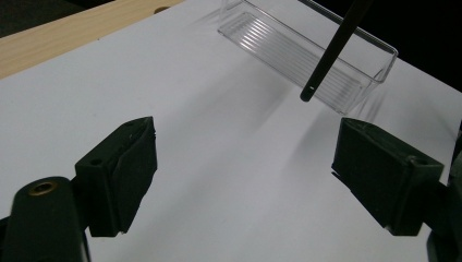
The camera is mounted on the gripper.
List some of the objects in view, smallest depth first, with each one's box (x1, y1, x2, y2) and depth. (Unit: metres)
- black stick: [301, 0, 374, 102], 0.178 m
- clear plastic tray: [218, 0, 398, 115], 0.351 m

